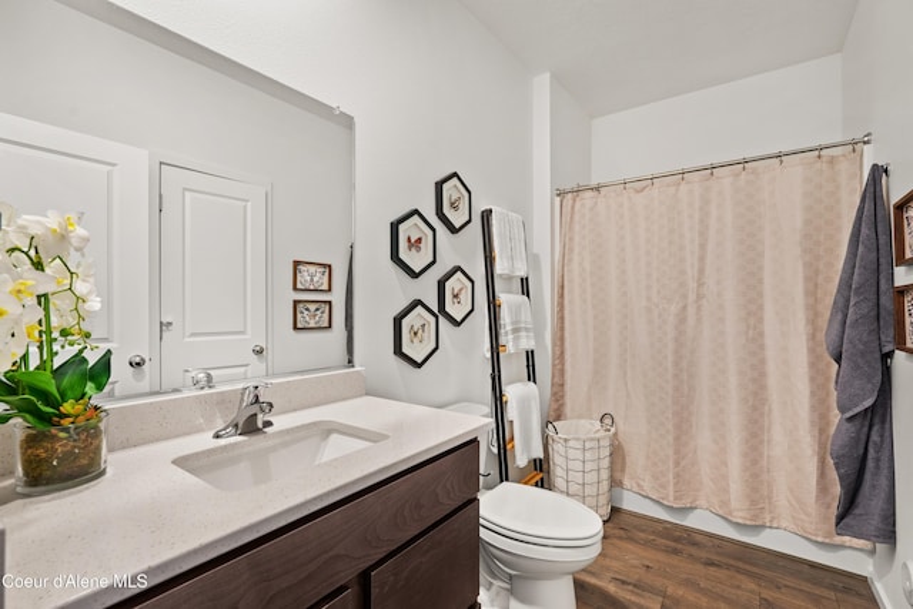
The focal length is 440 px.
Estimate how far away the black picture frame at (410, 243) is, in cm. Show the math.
Edge pixels: (413, 208), (413, 278)
Actual size ~ 27.4 cm
Size in pixels = 278 - 208 = 70 px
Depth = focal length * actual size / size in pixels = 440 * 27.4 / 70 = 172.2 cm
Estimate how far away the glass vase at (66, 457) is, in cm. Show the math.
Edge pixels: (16, 452), (107, 452)
Actual size ~ 14.5 cm
Size in pixels = 107 - 16 = 91 px
Depth = focal length * actual size / size in pixels = 440 * 14.5 / 91 = 70.1 cm
